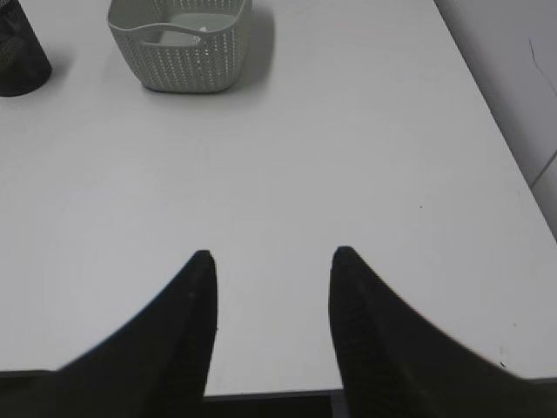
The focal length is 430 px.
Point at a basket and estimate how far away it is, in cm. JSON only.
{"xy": [200, 51], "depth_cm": 45.4}
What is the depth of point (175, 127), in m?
0.482
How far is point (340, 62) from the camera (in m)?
0.554
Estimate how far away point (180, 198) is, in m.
0.421
